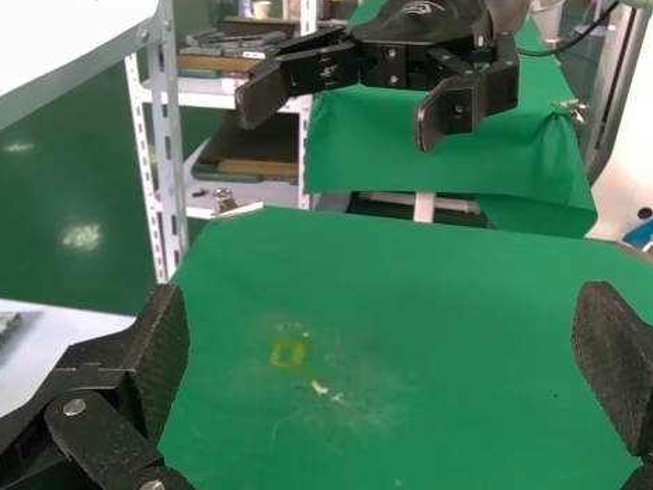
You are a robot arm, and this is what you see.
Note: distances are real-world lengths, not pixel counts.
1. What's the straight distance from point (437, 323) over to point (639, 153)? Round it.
about 136 cm
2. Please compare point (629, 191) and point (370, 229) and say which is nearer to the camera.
point (370, 229)
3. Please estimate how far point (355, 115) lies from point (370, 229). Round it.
about 47 cm
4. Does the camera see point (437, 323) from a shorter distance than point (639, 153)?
yep
